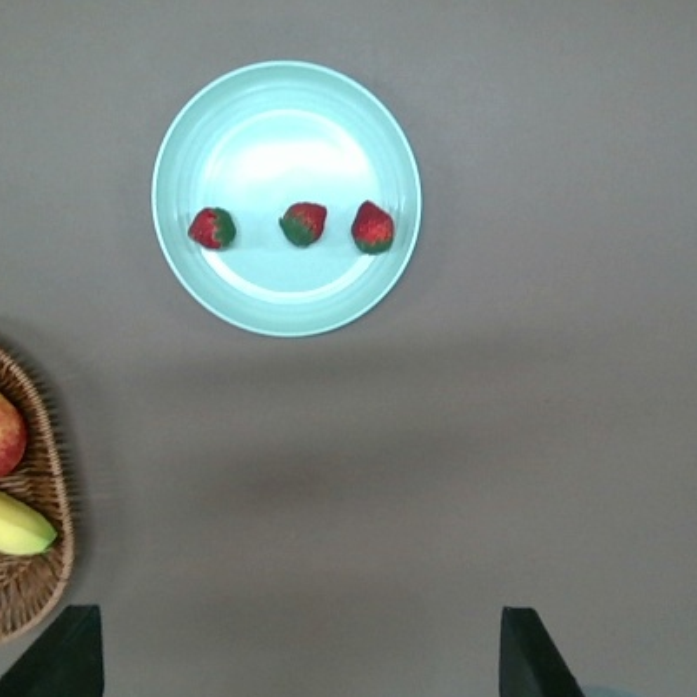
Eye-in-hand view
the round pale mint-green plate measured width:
20 centimetres
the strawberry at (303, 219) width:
3 centimetres
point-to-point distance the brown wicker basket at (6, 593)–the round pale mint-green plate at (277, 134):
44 centimetres
